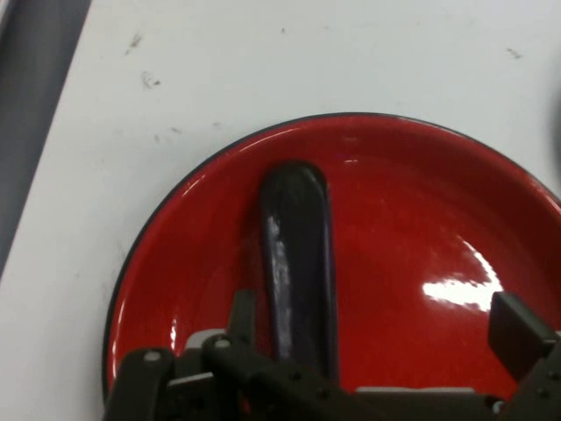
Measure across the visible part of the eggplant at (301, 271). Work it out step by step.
Physical size ≈ 3.3 cm
Opposite edges: (266, 274), (330, 269)
Size in the image = √((330 - 266)² + (274 - 269)²) = 64 px
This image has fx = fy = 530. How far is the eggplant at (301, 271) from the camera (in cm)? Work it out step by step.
Depth = focal length · physical size / size in the image = 530 · 3.3 / 64 = 27.3 cm
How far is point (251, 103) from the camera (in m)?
0.345
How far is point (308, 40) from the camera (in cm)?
36.4
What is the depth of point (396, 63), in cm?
35.3
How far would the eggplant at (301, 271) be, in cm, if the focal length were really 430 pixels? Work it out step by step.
Depth = focal length · physical size / size in the image = 430 · 3.3 / 64 = 22.2 cm
